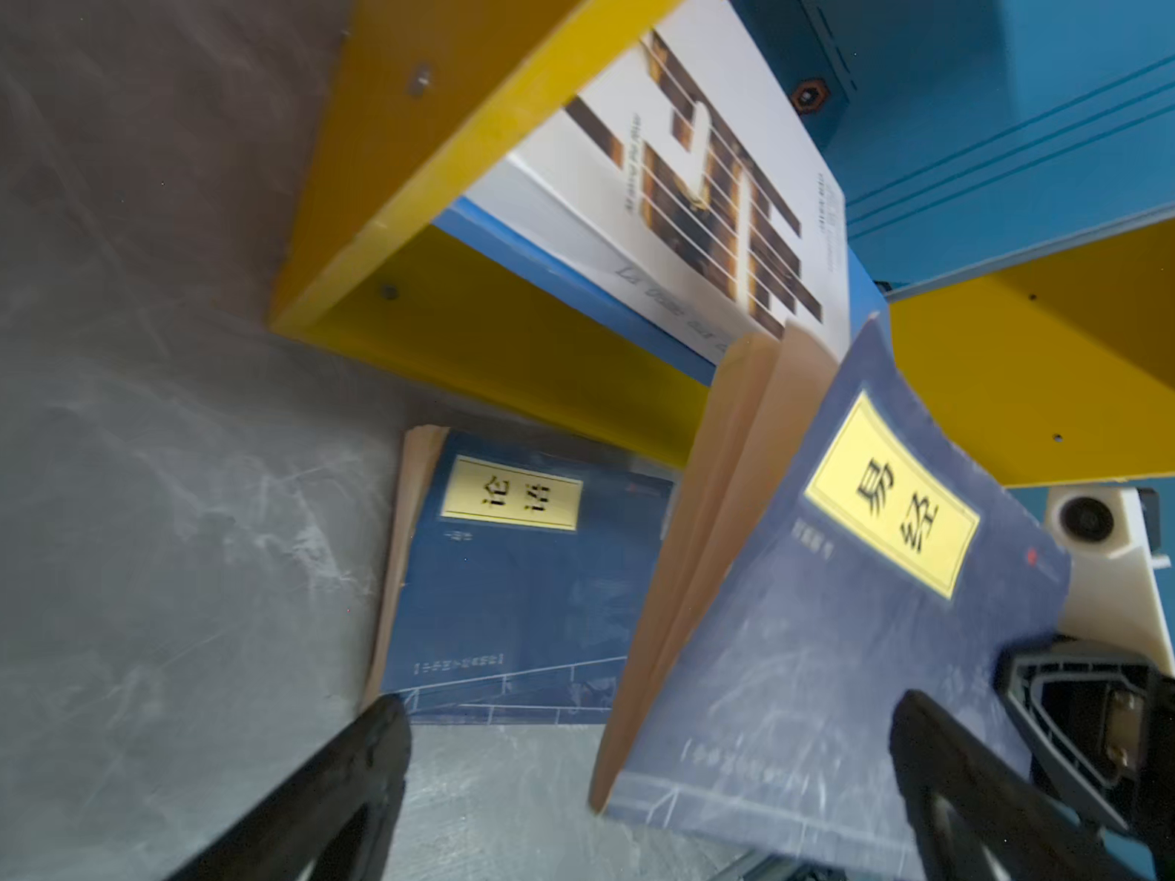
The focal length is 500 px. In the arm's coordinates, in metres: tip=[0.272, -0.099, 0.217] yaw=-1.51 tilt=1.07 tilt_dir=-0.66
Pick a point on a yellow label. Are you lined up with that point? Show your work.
Yellow label: at (872, 486)
Going straight down, the gripper lands at: (288, 643)
Offset right in the image: about 0.073 m
Offset up in the image: about 0.050 m
Image right, in the arm's axes = (cos(yaw), sin(yaw)) = (cos(-1.51), sin(-1.51)) = (0.061, -0.998)
Image up, in the arm's axes = (-sin(yaw), cos(yaw)) = (0.998, 0.061)
Move = offset right * image right + offset up * image up = 0.073 * (0.061, -0.998) + 0.050 * (0.998, 0.061) = (0.054, -0.070) m
New position = tip + move = (0.272, -0.099) + (0.054, -0.070) = (0.326, -0.169) m
Length of the move = sqrt(0.054^2 + (-0.070)^2) = 0.088 m
Lined up (within 0.02 m)? 0.088 >= 0.02, so no
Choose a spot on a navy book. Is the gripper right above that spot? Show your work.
Navy book: at (526, 535)
Going straight down, the gripper lands at: (288, 643)
Offset right in the image: about 0.104 m
Offset up in the image: about 0.049 m
Image right, in the arm's axes = (cos(yaw), sin(yaw)) = (cos(-1.51), sin(-1.51)) = (0.061, -0.998)
Image up, in the arm's axes = (-sin(yaw), cos(yaw)) = (0.998, 0.061)
Move = offset right * image right + offset up * image up = 0.104 * (0.061, -0.998) + 0.049 * (0.998, 0.061) = (0.055, -0.101) m
New position = tip + move = (0.272, -0.099) + (0.055, -0.101) = (0.327, -0.200) m
Length of the move = sqrt(0.055^2 + (-0.101)^2) = 0.115 m
Lined up (within 0.02 m)? 0.115 >= 0.02, so no
